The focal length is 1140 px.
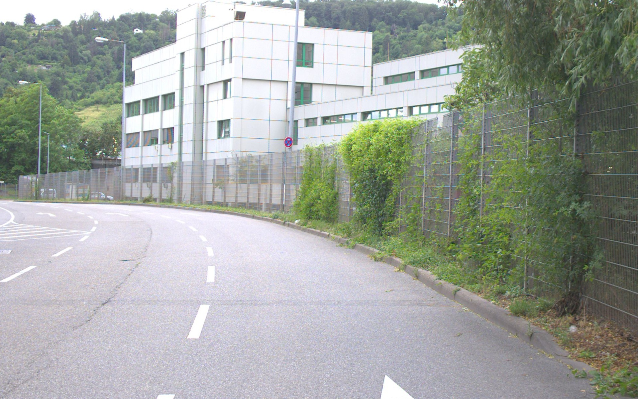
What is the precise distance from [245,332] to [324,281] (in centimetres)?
592

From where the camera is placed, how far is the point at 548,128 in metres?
13.0

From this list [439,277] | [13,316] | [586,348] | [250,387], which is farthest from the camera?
[439,277]

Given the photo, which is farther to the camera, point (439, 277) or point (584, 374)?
point (439, 277)

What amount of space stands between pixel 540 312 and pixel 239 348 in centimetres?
341

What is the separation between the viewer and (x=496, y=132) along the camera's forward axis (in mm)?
16068

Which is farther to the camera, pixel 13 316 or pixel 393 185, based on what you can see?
pixel 393 185

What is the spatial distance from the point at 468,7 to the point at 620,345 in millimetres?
4534

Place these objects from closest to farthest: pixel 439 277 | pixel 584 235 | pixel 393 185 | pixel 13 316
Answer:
pixel 584 235
pixel 13 316
pixel 439 277
pixel 393 185

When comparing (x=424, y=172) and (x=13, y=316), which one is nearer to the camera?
(x=13, y=316)

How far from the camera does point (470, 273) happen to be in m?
15.3

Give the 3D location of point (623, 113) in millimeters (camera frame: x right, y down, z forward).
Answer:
(3216, -849, 11925)

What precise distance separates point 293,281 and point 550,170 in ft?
22.0

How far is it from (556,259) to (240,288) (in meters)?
5.58

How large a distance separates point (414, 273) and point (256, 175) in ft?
110

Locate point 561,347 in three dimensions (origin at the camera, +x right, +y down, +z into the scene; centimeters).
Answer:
(220, 136, 1026)

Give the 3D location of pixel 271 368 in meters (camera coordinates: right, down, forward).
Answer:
(-0.37, 1.40, 9.29)

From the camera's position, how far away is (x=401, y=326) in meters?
12.4

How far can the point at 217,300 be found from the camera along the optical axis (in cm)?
1471

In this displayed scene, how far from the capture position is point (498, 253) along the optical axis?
15.3 metres

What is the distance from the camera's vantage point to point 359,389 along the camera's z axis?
8.45 meters

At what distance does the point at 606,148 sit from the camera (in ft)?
36.0

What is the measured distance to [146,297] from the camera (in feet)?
49.0
